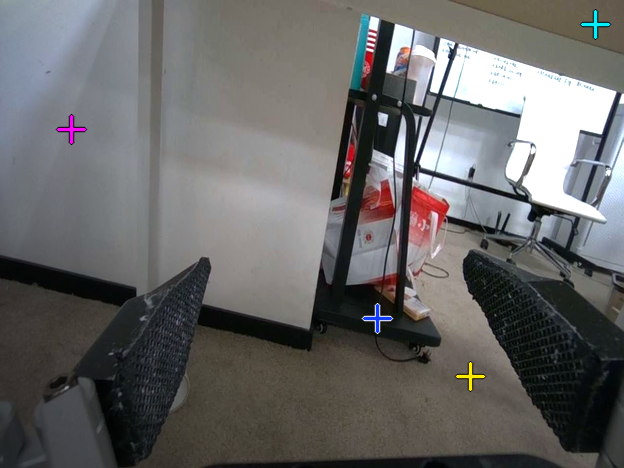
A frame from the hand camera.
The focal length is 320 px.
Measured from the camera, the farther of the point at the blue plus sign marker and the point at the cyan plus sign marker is the point at the blue plus sign marker.
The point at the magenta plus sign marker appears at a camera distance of 76.3 centimetres.
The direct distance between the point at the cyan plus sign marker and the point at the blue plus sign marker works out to 69.0 centimetres.
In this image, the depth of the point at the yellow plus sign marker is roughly 100.7 centimetres.
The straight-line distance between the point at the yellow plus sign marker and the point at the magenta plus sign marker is 124.1 centimetres.
